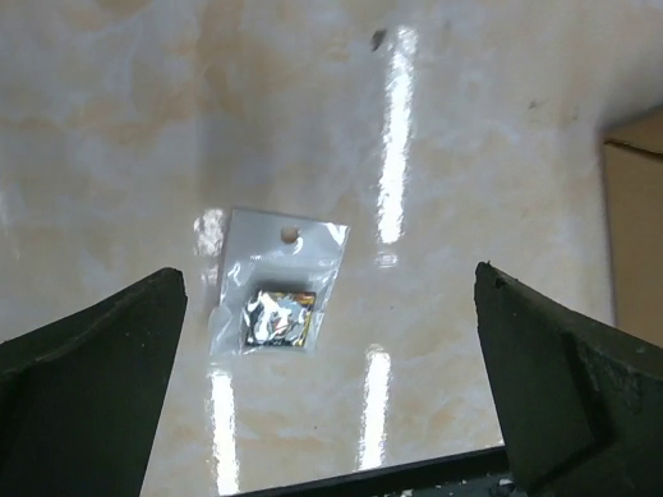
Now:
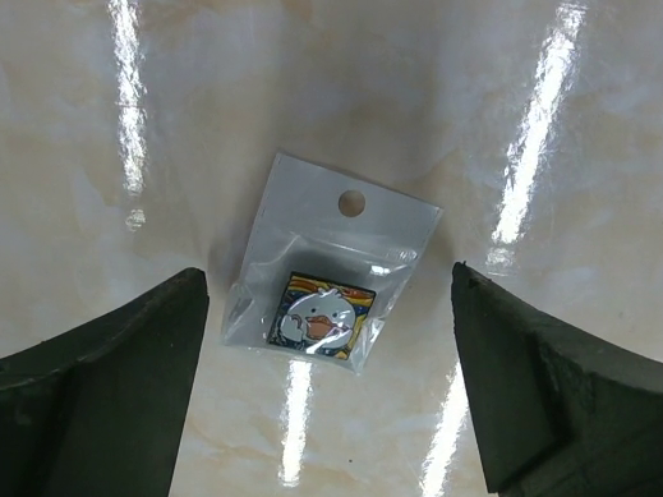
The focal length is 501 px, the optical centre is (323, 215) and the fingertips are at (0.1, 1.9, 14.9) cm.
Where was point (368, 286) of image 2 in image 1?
[310, 289]
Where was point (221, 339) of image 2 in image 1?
[211, 351]
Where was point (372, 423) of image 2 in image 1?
[326, 392]
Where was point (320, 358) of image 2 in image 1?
[283, 349]
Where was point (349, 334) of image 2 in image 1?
[302, 326]
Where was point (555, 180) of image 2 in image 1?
[416, 195]
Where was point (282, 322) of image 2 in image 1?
[255, 328]
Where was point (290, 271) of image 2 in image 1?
[255, 289]
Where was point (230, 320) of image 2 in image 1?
[215, 335]
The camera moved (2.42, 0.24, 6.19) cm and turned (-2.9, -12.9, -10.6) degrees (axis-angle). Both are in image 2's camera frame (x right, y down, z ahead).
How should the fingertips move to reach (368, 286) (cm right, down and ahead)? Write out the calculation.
Same point in image 1: (310, 289)
Lens distortion: small
Without the rotation = (310, 289) rotated by (2.9, 12.9, 10.6) degrees = (412, 271)
Shift in x = 412 - 368 = 44 px
Pixels from centre = 412 - 323 = 89 px
Depth = (focal length × move right - pixels from centre × move ahead) / shift = (501 × 2.42 - 89 × 6.19) / 44 = (1212.42 - 550.91) / 44 = 661.51 / 44 = 15.0 cm
Right of the camera = (x - centre x) × depth / focal length = (368 - 323) × 15.0 / 501 = 1.3 cm
Down from the camera = (y - centre y) × depth / focal length = (286 - 215) × 15.0 / 501 = 2.1 cm
From the fingertips = (right, down, depth) - fingertips = (1.3, 2.1, 15.0) - (0.1, 1.9, 14.9) = (1.2, 0.2, 0.1) cm
If I closed now, would that point be between the fingertips? yes
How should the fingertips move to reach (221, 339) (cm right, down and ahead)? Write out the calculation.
Same point in image 1: (211, 351)
Lens distortion: small
Without the rotation = (211, 351) rotated by (2.9, 12.9, 10.6) degrees = (306, 309)
Shift in x = 306 - 221 = 85 px
Pixels from centre = 306 - 323 = -17 px
Depth = (focal length × move right - pixels from centre × move ahead) / shift = (501 × 2.42 - (-17) × 6.19) / 85 = (1212.42 - (-105.23)) / 85 = 1317.65 / 85 = 15.5 cm
Right of the camera = (x - centre x) × depth / focal length = (221 - 323) × 15.5 / 501 = -3.2 cm
Down from the camera = (y - centre y) × depth / focal length = (339 - 215) × 15.5 / 501 = 3.8 cm
From the fingertips = (right, down, depth) - fingertips = (-3.2, 3.8, 15.5) - (0.1, 1.9, 14.9) = (-3.3, 1.9, 0.6) cm
If I closed now, would that point be between the fingertips? maybe
